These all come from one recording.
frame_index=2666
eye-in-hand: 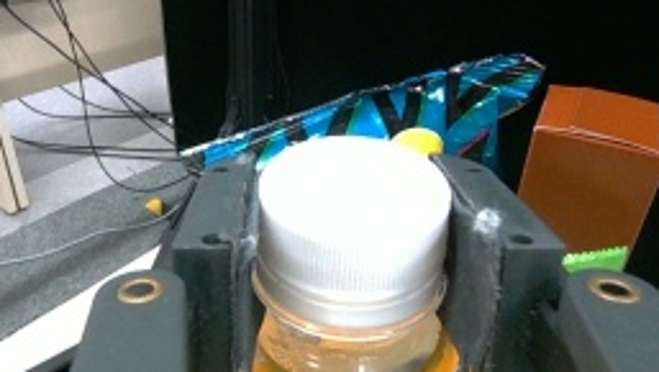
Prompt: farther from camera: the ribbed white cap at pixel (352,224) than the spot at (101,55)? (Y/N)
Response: N

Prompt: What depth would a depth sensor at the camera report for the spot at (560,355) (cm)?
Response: I'd estimate 7.0 cm.

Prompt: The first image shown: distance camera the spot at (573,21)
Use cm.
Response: Its depth is about 94.2 cm.

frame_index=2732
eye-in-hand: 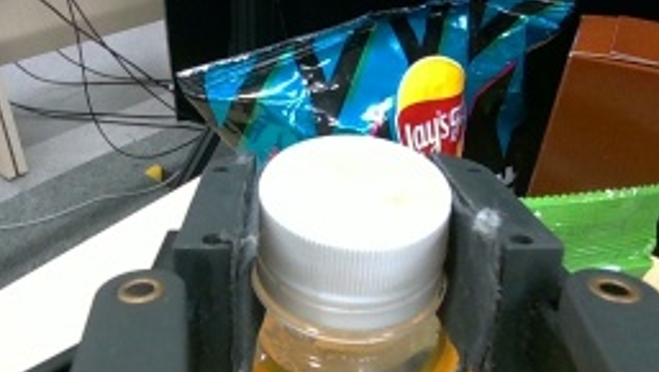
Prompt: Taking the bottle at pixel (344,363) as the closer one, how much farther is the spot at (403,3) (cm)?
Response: 103.9 cm more distance.

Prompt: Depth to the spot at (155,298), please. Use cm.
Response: It's 6.6 cm away.

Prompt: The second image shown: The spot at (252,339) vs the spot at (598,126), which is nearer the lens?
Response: The spot at (252,339), I think.

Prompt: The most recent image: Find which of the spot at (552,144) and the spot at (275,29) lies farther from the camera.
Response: Looks like the spot at (275,29).

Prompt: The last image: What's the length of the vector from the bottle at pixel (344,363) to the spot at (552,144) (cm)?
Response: I get 18.0 cm.

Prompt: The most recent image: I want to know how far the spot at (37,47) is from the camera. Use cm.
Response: The camera is 139.5 cm from the spot at (37,47).

